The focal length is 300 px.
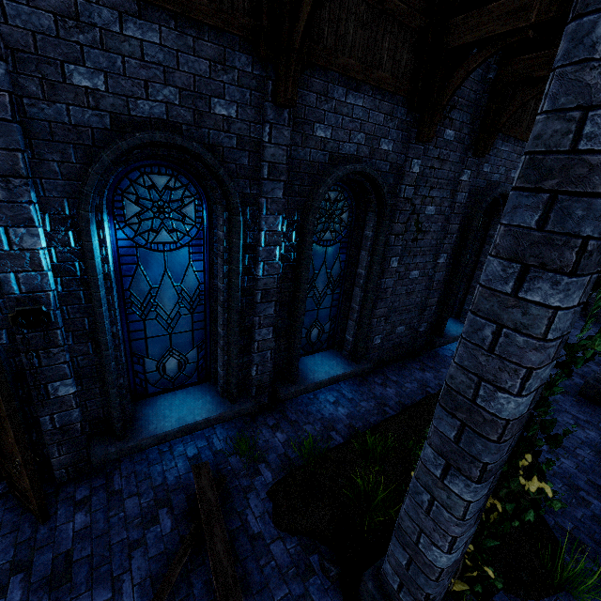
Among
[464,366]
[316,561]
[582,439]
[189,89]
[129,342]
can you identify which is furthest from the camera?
[582,439]

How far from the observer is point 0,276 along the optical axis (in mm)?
3184

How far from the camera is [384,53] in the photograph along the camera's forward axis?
468 centimetres

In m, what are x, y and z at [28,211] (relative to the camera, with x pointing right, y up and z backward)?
(-2.82, 0.92, -3.12)

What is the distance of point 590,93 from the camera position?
57.2 inches

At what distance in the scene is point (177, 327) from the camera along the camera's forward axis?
4934mm

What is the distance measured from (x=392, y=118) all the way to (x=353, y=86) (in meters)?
1.00

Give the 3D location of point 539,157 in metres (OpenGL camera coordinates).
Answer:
(1.31, 0.78, -1.64)

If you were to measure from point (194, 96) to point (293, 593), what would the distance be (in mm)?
5924

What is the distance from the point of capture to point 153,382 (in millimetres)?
5062

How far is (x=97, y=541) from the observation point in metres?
3.73

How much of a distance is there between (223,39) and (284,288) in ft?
11.3

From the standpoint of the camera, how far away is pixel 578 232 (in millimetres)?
1551

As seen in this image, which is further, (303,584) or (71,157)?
(303,584)

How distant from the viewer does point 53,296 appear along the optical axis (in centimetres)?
349

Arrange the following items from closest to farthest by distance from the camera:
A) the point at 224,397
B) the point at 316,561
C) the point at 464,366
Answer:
the point at 464,366 < the point at 316,561 < the point at 224,397

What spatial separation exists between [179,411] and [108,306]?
7.05 feet

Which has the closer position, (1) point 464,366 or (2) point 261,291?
(1) point 464,366

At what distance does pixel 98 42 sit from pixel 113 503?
18.1 ft

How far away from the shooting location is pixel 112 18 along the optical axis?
9.78ft

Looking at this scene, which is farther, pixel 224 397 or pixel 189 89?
pixel 224 397

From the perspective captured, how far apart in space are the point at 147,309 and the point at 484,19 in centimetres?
660

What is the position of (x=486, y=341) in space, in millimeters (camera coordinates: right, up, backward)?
(1229, -269, -1980)
